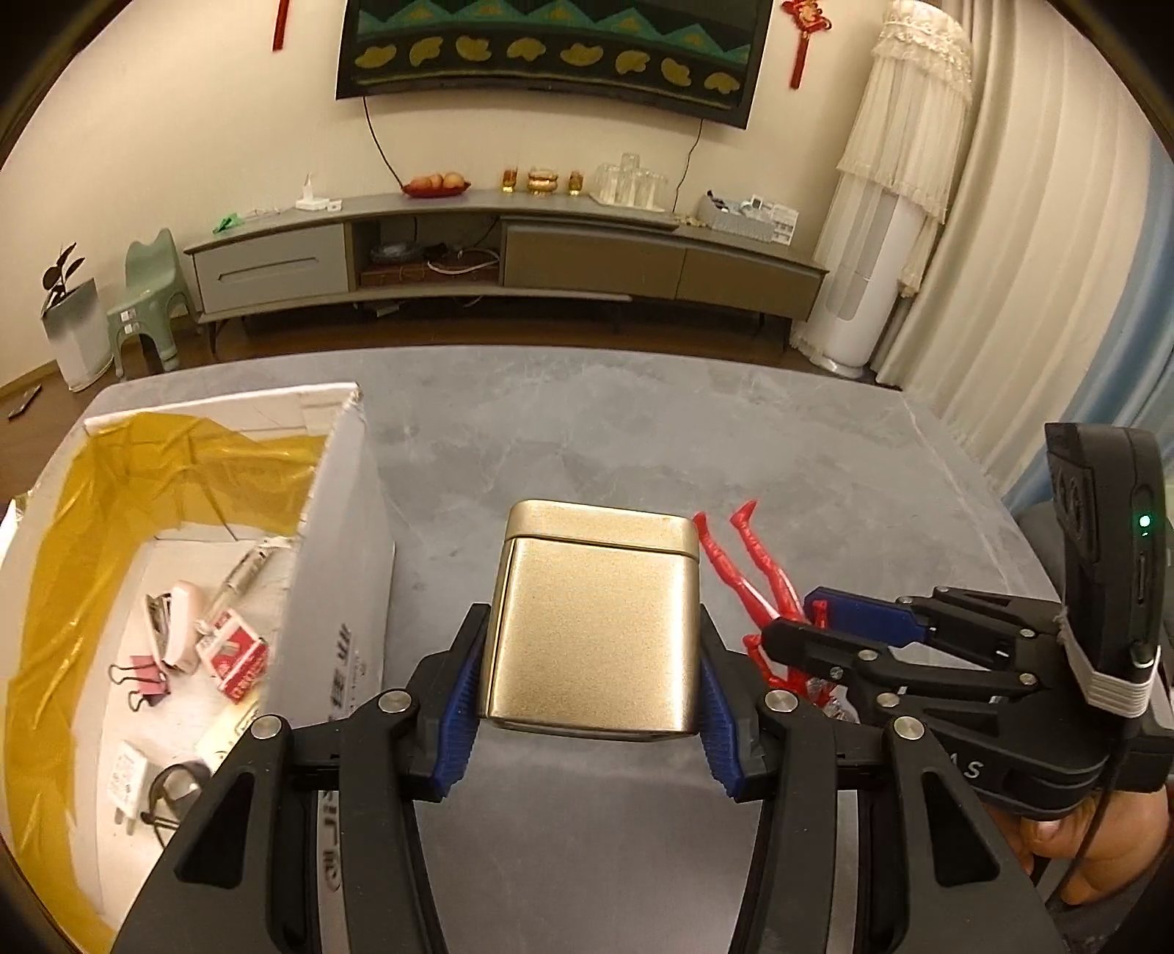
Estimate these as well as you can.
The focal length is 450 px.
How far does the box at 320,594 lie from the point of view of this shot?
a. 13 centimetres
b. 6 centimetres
a
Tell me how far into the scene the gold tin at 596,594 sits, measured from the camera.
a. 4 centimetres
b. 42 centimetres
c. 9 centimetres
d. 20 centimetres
c
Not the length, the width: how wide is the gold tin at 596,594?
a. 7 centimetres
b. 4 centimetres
b
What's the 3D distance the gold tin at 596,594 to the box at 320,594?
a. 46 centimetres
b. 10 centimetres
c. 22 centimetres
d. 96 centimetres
b
